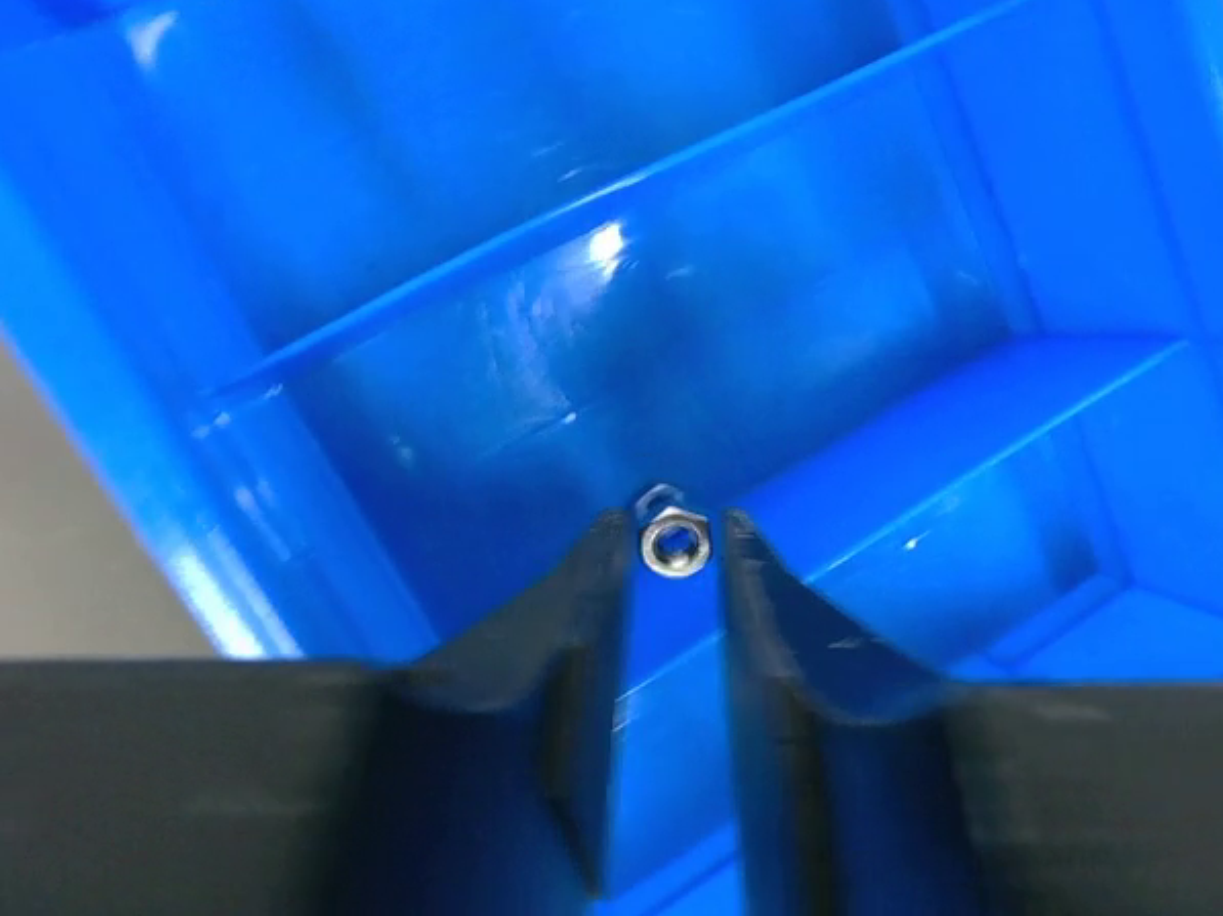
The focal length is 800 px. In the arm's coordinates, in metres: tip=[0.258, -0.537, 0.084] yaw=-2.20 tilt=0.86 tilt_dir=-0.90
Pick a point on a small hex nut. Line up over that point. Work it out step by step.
Small hex nut: at (677, 537)
Spot straight below the gripper: (667, 526)
Error right in the picture ~ 0.002 m
Error up in the picture ~ -0.003 m
Picture right, in the arm's axes = (cos(yaw), sin(yaw)) = (cos(-2.20), sin(-2.20)) = (-0.589, -0.808)
Picture up, in the arm's axes = (-sin(yaw), cos(yaw)) = (0.808, -0.589)
Move = error right * picture right + error up * picture up = 0.002 * (-0.589, -0.808) + (-0.003) * (0.808, -0.589) = (-0.004, 0.000) m
New position = tip + move = (0.258, -0.537) + (-0.004, 0.000) = (0.254, -0.537) m
Distance to move = sqrt((-0.004)**2 + 0.000**2) = 0.004 m
Already lined up (within 0.02 m)? 0.004 < 0.02, so yes
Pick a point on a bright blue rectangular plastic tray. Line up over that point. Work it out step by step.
Bright blue rectangular plastic tray: at (420, 244)
Spot straight below the gripper: (667, 526)
Error right in the picture ~ -0.044 m
Error up in the picture ~ 0.059 m
Picture right, in the arm's axes = (cos(yaw), sin(yaw)) = (cos(-2.20), sin(-2.20)) = (-0.589, -0.808)
Picture up, in the arm's axes = (-sin(yaw), cos(yaw)) = (0.808, -0.589)
Move = error right * picture right + error up * picture up = -0.044 * (-0.589, -0.808) + 0.059 * (0.808, -0.589) = (0.074, 0.001) m
New position = tip + move = (0.258, -0.537) + (0.074, 0.001) = (0.332, -0.536) m
Distance to move = sqrt(0.074**2 + 0.001**2) = 0.074 m
Already lined up (within 0.02 m)? 0.074 >= 0.02, so no
